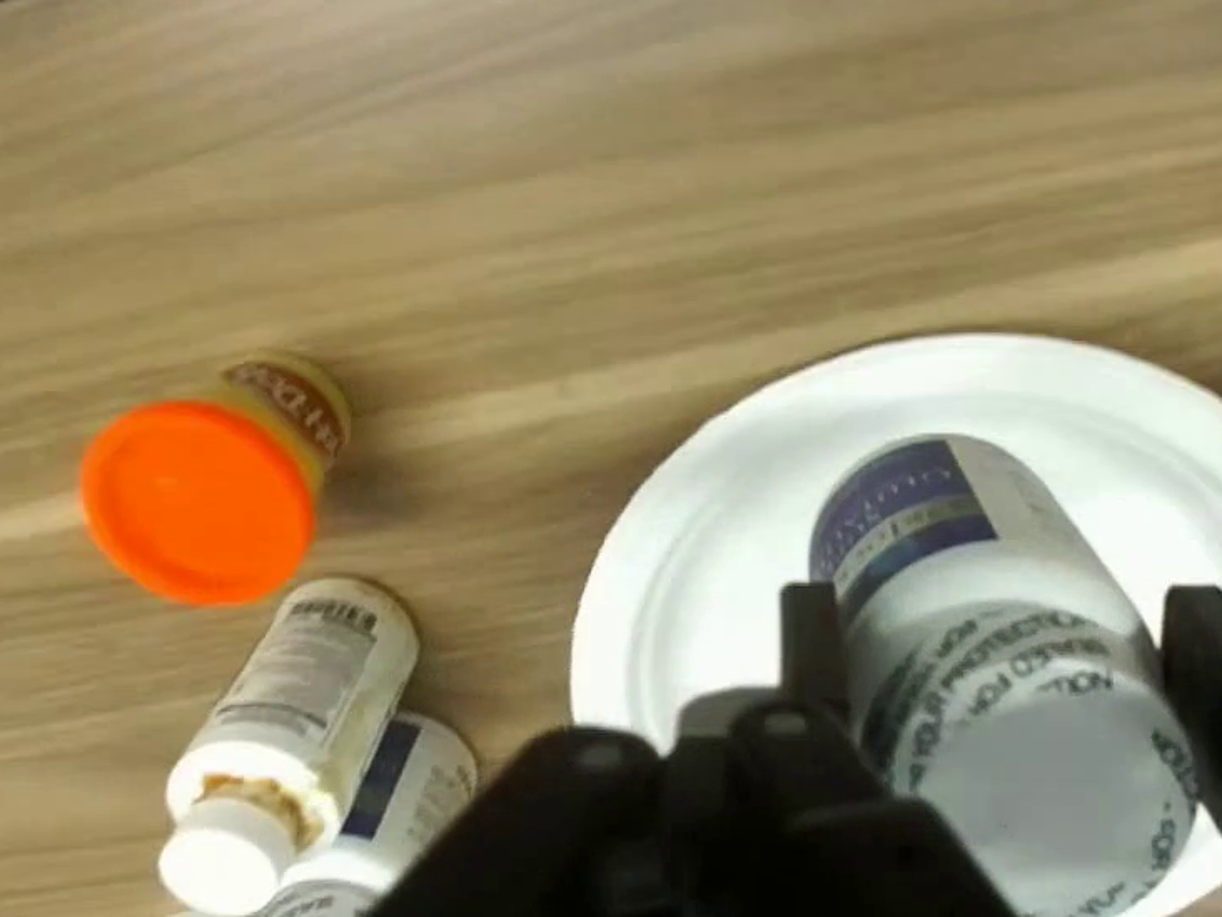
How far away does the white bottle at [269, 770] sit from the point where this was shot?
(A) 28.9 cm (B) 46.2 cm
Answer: (A) 28.9 cm
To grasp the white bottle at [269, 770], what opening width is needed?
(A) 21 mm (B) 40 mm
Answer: (B) 40 mm
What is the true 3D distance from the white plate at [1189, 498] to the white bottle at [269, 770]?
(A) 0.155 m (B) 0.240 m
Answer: (B) 0.240 m
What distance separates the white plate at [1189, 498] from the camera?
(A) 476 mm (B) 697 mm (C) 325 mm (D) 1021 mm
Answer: (C) 325 mm
